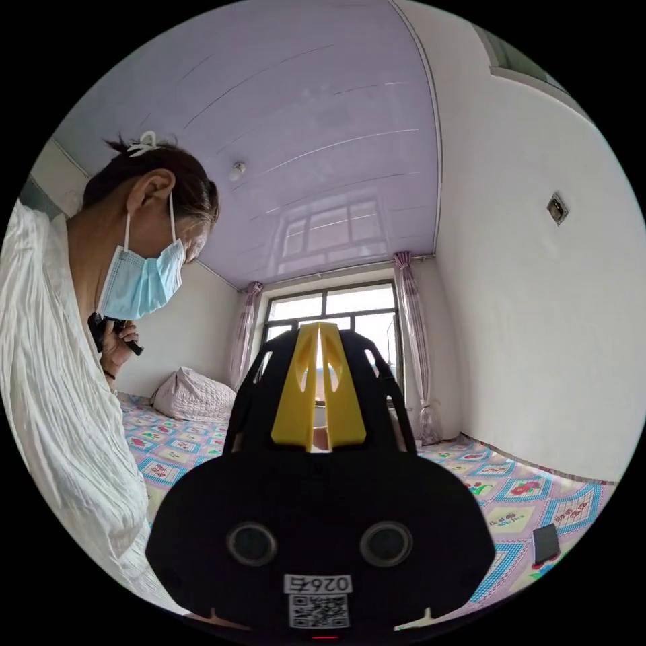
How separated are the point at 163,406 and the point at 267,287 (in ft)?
8.84

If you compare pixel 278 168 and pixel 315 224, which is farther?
pixel 315 224

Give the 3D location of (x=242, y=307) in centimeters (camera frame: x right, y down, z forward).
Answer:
(-161.6, -35.6, 347.5)

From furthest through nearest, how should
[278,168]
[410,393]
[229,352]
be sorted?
[229,352]
[410,393]
[278,168]

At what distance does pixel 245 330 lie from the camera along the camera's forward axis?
3.17 metres

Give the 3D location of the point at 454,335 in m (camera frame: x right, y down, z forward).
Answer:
(1.832, 0.132, 2.303)

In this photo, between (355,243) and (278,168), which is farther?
(355,243)

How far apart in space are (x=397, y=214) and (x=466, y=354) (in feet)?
6.62

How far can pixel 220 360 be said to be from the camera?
3.00 metres

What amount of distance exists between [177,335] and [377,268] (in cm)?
339.9

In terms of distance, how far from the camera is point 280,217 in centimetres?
222.8

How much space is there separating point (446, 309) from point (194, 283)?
4.07 meters

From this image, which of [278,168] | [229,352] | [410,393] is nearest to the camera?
[278,168]

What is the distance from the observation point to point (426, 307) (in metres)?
2.59

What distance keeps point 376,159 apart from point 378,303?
2119 millimetres

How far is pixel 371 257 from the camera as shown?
9.679 ft

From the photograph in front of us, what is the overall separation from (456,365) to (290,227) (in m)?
3.00

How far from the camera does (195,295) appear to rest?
2.72 m

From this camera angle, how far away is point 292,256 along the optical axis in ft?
9.51

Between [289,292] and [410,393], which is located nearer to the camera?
[410,393]

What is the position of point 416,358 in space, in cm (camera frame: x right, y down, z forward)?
(123.9, 43.5, 235.7)

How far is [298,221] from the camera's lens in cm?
231.1

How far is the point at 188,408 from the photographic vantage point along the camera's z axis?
6.309 feet
